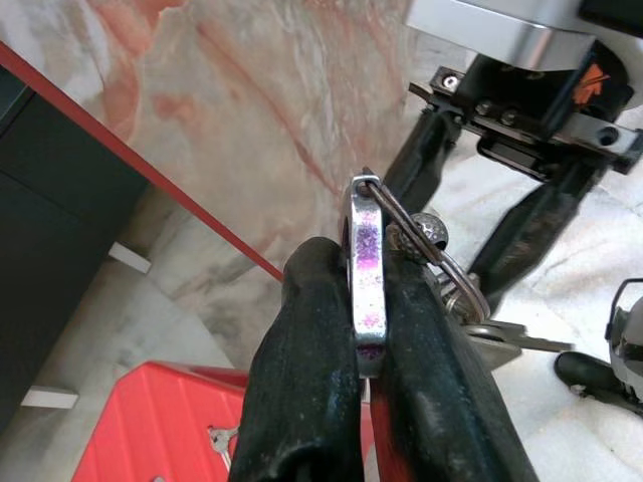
> What margin of depth does the spot at <252, 294> have over the spot at <525, 372>?
Roughly 24.8 centimetres farther from the camera.
> Straight-line distance, the spot at <396, 243> to the spot at <525, 372>?
Straight line: 79.7 centimetres.
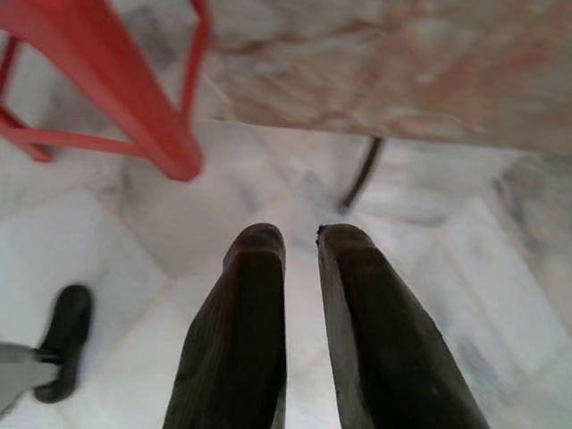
> What margin of depth does the spot at <490, 116> have over the spot at <381, 19>?
Roughly 12.3 centimetres farther from the camera.
> Straight-line distance, the spot at <403, 86> to the spot at <172, 162>?
Straight line: 38.4 centimetres.
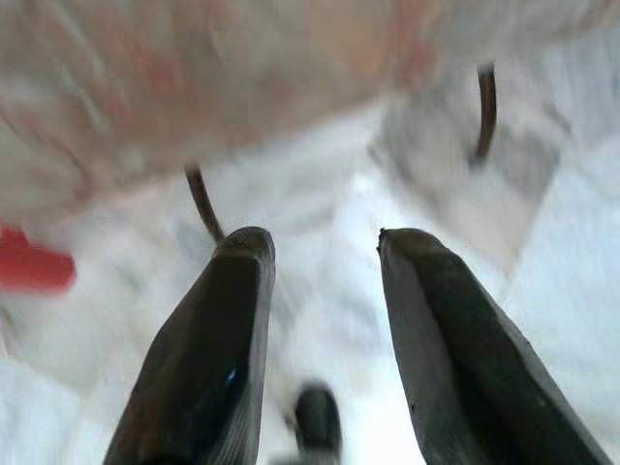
> Straight-line distance, the spot at <276, 393> to the spot at <471, 220>?
Straight line: 43.1 centimetres.
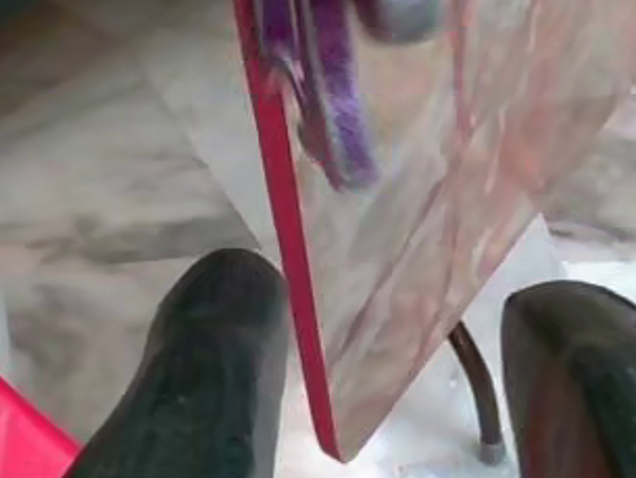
> Straight-line distance, the spot at <628, 245> to the spot at <432, 13>?
Straight line: 95.5 centimetres.
